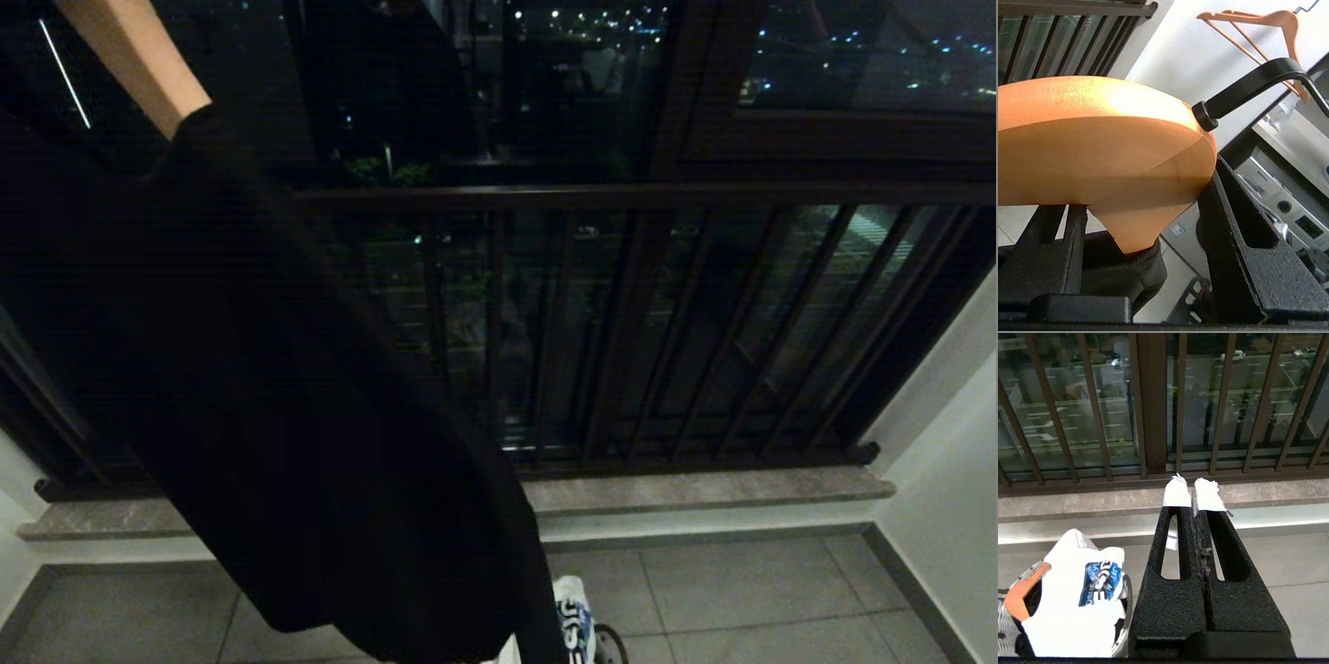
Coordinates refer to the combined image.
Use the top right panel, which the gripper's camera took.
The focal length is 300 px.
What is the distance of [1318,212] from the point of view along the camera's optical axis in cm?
147.4

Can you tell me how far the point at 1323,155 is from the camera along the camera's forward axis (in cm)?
168.7

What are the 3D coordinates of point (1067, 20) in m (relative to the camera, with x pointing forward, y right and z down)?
(0.916, -0.302, -0.461)

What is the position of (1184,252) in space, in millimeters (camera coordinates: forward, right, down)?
(1783, 116, 501)

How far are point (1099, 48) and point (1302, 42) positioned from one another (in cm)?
75.1

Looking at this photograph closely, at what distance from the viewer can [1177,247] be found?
1.785 metres

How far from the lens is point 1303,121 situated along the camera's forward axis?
6.067ft

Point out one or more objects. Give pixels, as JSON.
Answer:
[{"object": "black metal hook", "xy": [1272, 74]}]

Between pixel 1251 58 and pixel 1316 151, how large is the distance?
0.693 meters

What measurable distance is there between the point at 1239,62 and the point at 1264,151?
497 millimetres

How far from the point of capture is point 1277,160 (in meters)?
1.581

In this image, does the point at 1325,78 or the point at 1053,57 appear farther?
the point at 1325,78

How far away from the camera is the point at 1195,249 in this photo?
177.5 cm

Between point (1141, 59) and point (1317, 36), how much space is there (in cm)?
66.3

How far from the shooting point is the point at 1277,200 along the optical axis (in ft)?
4.810

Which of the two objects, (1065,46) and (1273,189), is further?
(1273,189)

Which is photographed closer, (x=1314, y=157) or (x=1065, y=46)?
(x=1065, y=46)

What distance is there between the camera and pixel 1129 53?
1.368m
